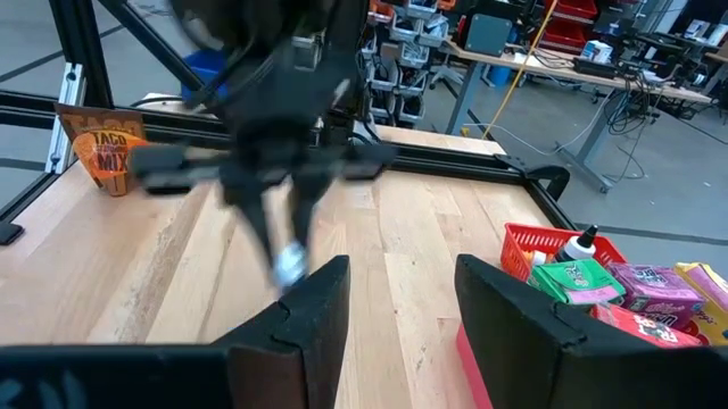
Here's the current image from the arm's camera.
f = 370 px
1. what's the forward distance to the taco mix packet from the fingertips along the gripper's axis
Answer in a sentence.
To be level with the taco mix packet, the gripper must still advance 31.9 cm.
2. Work out how far left or right the tiny bottle @ [577, 250] is from the claw. Answer in a sentence.
The horizontal offset in the image from the tool tip to the tiny bottle @ [577, 250] is 21.5 cm right.
